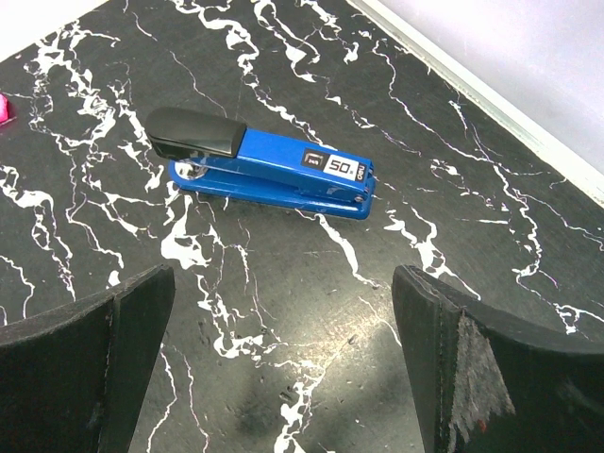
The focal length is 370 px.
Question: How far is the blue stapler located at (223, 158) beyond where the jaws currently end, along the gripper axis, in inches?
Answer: 3.8

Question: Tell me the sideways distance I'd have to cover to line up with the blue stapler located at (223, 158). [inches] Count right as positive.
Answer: -1.5

